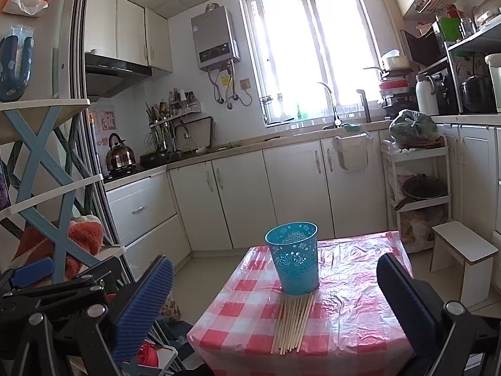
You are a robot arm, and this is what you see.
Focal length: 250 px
Which vertical rule-of-thirds line is the white rack at (391, 159) nearer to: right or left?
right
Moving the white rack at (391, 159) which way, left or right, would make it more off-centre in the picture?
right
